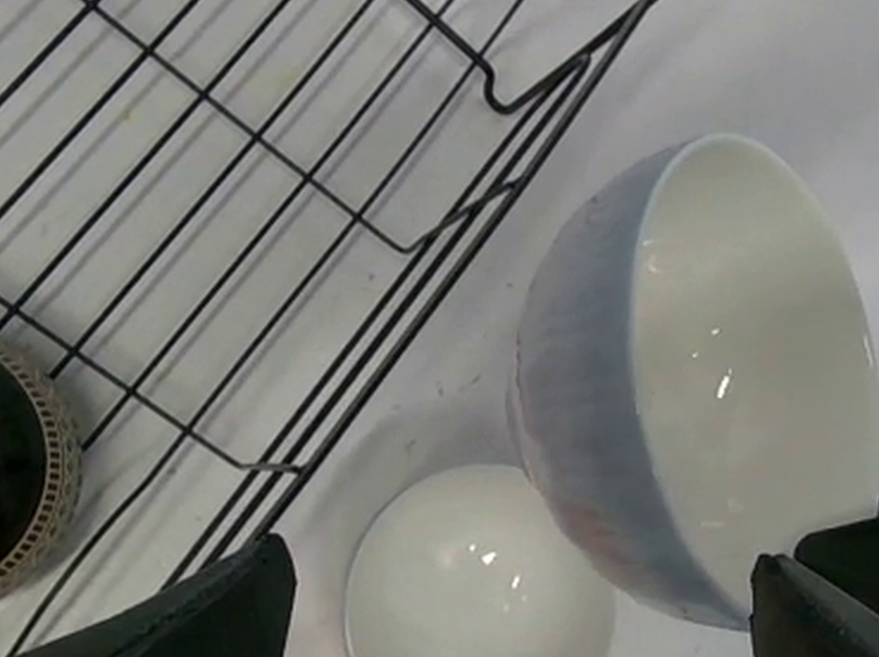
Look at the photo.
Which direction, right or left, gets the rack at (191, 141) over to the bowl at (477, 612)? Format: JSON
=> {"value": "right"}
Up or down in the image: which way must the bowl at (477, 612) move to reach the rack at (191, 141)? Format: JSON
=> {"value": "up"}
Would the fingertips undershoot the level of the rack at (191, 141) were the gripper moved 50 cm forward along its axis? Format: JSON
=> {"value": false}
